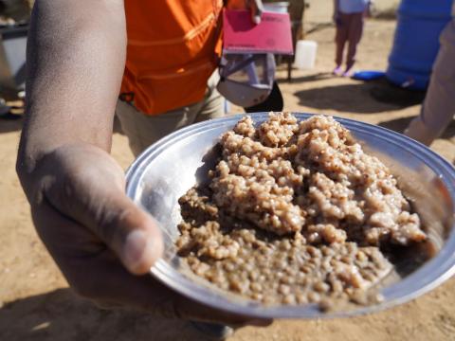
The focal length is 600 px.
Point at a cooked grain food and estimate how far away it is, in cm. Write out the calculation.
Location: (294, 213)
Edge pixels: (182, 215), (417, 215)
Size in pixels = 417 - 182 = 235 px
True size ~ 16.5 cm
Distance from the camera = focal length * true size / size in pixels = 600 * 16.5 / 235 = 42.1 cm
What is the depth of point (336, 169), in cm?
43.4
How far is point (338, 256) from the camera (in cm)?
39.7
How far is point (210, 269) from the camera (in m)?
0.39
